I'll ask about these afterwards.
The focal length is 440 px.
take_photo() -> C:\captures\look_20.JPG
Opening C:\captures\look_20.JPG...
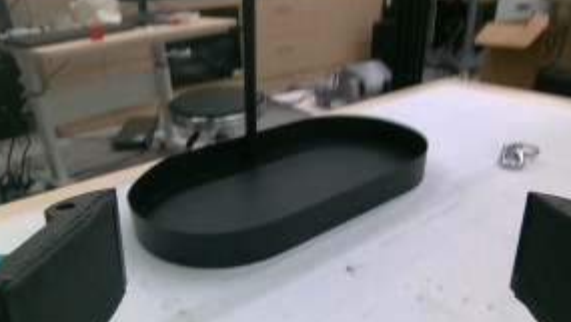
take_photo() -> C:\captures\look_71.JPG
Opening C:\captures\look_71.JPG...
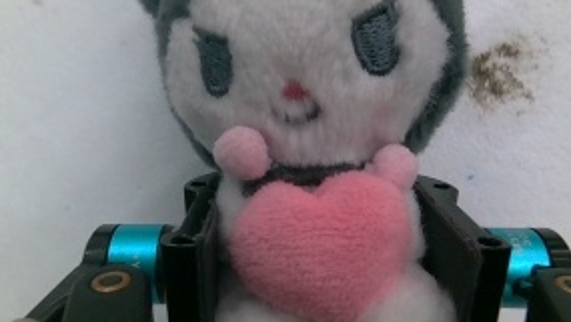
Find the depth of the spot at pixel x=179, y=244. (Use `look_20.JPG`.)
0.29 metres
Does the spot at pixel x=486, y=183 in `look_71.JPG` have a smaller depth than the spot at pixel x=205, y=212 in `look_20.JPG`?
yes
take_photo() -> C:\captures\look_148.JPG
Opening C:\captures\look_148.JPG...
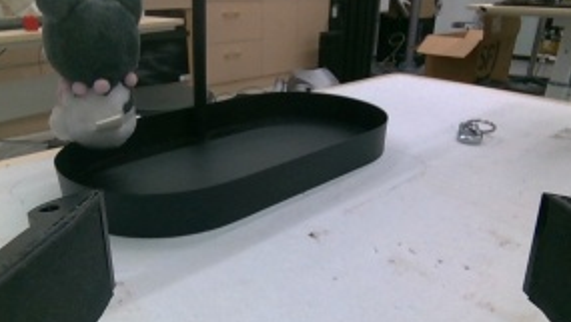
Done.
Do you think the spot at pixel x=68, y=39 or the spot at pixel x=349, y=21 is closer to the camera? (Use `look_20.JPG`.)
the spot at pixel x=68, y=39
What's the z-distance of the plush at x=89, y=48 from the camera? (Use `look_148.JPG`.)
0.29 metres
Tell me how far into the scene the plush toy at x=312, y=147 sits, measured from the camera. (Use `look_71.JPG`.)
0.07 metres
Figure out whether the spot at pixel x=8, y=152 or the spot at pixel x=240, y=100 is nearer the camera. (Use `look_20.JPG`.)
the spot at pixel x=240, y=100
